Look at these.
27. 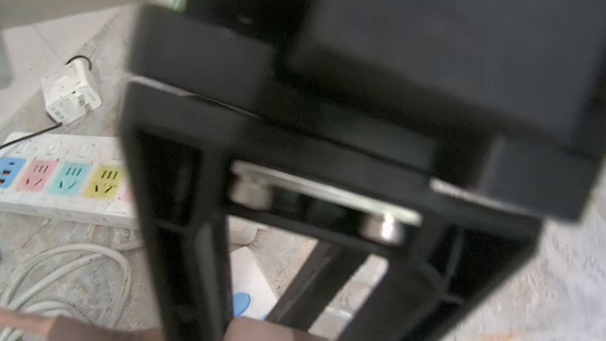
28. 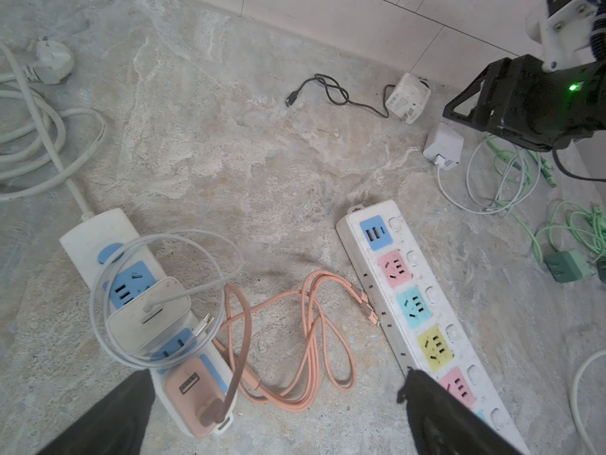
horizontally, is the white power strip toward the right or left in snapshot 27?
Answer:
Left.
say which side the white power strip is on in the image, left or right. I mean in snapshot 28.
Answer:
Right.
